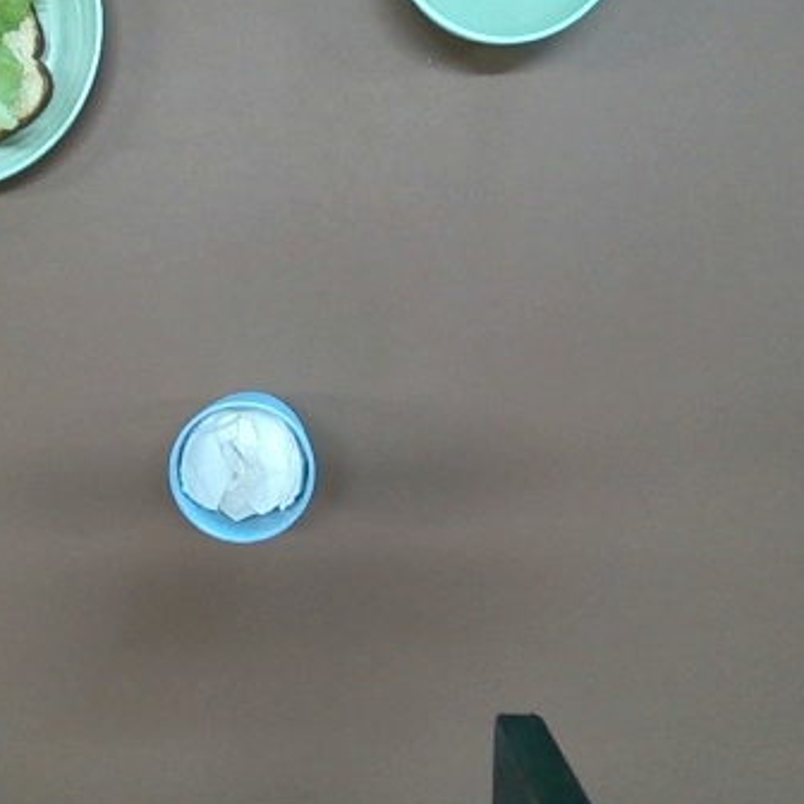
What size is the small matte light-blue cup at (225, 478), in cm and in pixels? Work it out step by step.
Actual span: about 8.0 cm
Edge pixels: (178, 502), (307, 437)
Apparent span = sqrt((307 - 178)^2 + (502 - 437)^2) = 144 px
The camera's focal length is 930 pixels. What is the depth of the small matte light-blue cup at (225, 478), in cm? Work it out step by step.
Depth = focal length * actual span / apparent span = 930 * 8.0 / 144 = 51.7 cm
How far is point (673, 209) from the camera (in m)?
0.576
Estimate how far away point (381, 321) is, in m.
0.591
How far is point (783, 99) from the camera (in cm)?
56.5
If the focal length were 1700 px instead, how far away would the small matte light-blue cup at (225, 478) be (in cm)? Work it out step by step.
Depth = focal length * actual span / apparent span = 1700 * 8.0 / 144 = 94.4 cm
